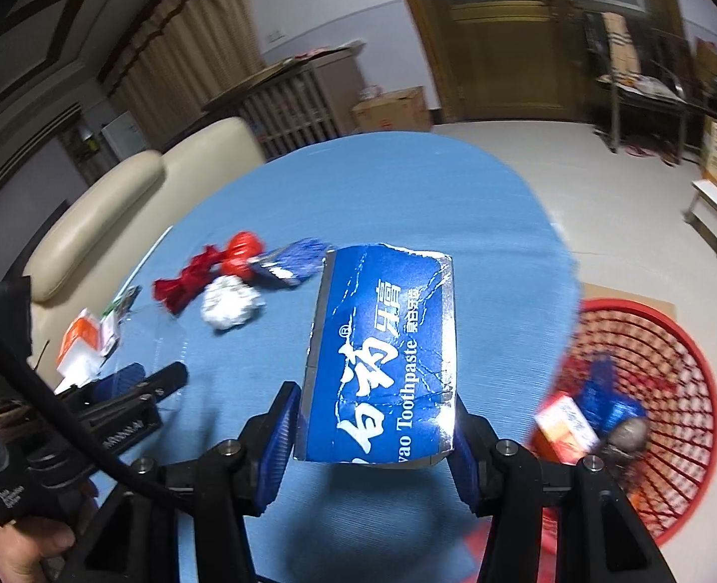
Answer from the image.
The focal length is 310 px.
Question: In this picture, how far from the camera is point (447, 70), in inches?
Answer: about 73.9 in

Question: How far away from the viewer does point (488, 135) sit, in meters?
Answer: about 1.866 m

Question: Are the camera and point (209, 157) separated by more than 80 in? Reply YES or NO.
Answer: NO

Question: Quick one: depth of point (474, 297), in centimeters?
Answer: about 23.5 cm

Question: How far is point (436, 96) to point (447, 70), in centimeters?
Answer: about 25.2 cm

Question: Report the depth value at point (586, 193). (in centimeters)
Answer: about 115.4 cm

